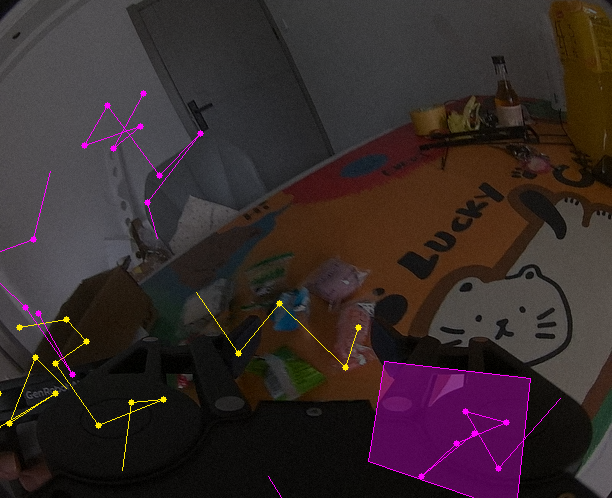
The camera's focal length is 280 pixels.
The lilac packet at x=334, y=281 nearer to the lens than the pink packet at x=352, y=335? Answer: No
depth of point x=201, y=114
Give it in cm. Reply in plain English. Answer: The depth is 161.2 centimetres.
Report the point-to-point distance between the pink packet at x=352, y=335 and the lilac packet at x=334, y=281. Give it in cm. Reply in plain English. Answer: Straight line: 6.3 centimetres.
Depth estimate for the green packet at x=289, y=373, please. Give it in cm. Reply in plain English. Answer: Estimated at 19.8 centimetres.
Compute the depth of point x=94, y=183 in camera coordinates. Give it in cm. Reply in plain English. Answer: That's 145.9 centimetres.
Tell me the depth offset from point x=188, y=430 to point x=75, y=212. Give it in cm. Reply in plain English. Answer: 141.5 centimetres behind.
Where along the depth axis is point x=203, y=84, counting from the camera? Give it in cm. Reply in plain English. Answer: Somewhere near 153.3 centimetres.
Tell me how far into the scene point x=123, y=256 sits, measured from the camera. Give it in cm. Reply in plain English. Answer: Depth: 158.2 centimetres.
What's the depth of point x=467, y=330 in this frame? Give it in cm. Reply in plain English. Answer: It's 18.5 centimetres away.
